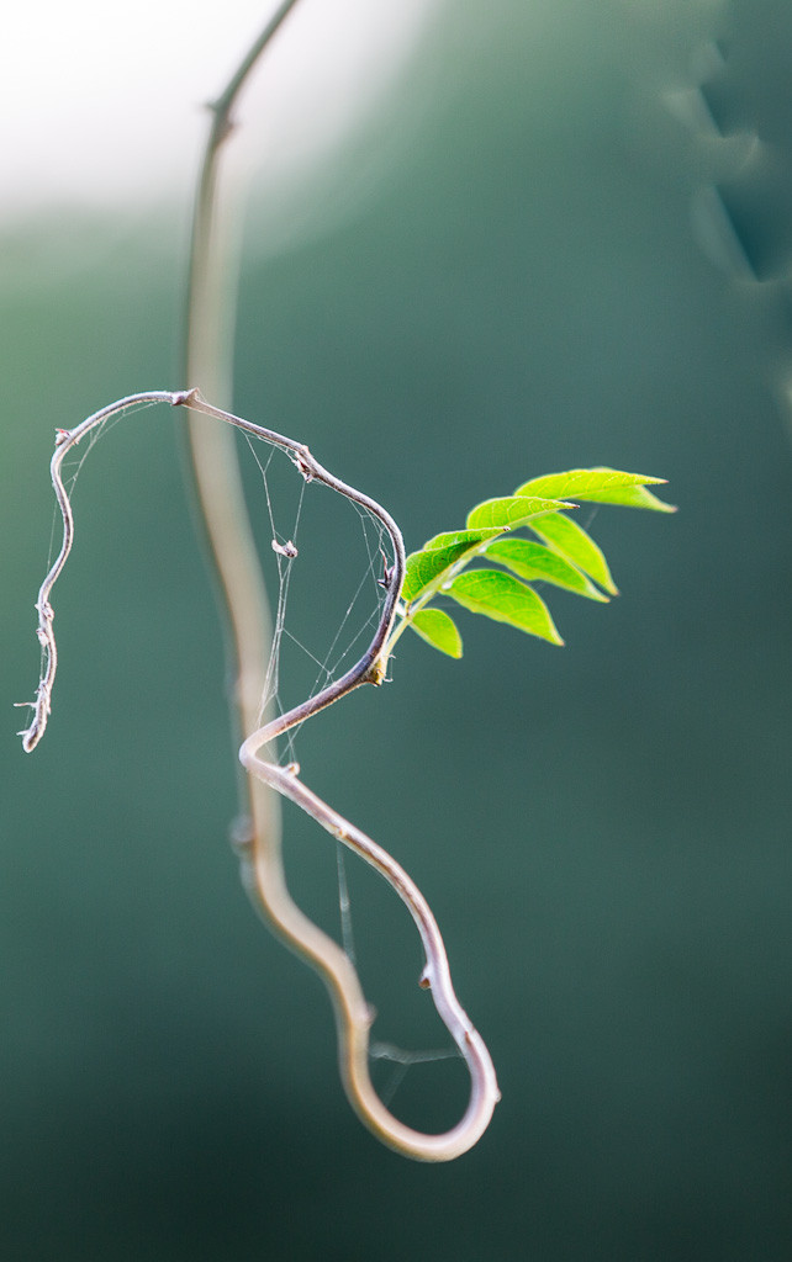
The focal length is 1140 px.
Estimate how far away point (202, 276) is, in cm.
17.1
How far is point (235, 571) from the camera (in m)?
0.182
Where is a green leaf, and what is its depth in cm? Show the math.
Position in the image: (597, 487)
Edges: (518, 486), (670, 507)
Size in the image = sqrt((670 - 518)^2 + (507 - 486)^2) = 153 px
True size ≈ 2.3 cm
Depth = focal length * true size / size in the image = 1140 * 2.3 / 153 = 17.1 cm
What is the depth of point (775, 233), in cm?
16.8
